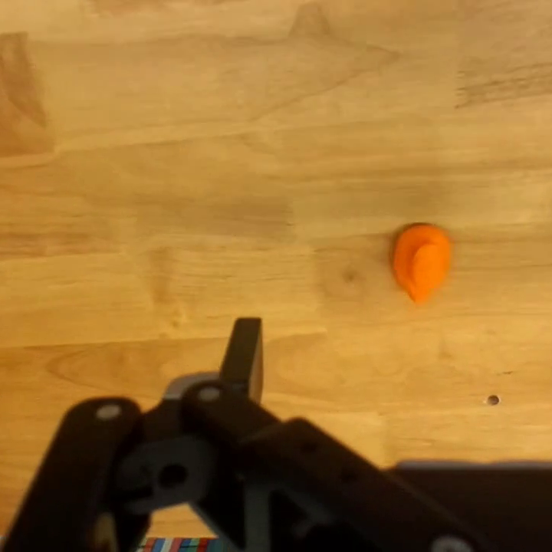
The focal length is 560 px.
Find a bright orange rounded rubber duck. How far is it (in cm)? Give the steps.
Position in the image: (422, 246)
Edges: (421, 224), (421, 302)
Size in the image = 302 - 224 = 78 px
Real size ~ 5.1 cm
Depth = focal length * real size / size in the image = 560 * 5.1 / 78 = 36.6 cm
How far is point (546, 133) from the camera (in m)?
0.347
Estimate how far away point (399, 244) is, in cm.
37.5
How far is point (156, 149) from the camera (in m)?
0.378
